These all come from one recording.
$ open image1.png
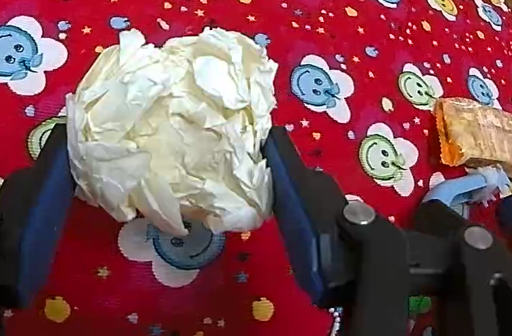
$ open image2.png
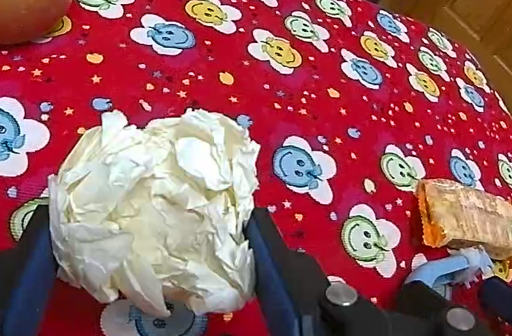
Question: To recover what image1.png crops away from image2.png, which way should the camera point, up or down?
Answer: up

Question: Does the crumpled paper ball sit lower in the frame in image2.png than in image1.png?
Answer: yes

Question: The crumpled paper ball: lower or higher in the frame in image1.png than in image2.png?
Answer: higher

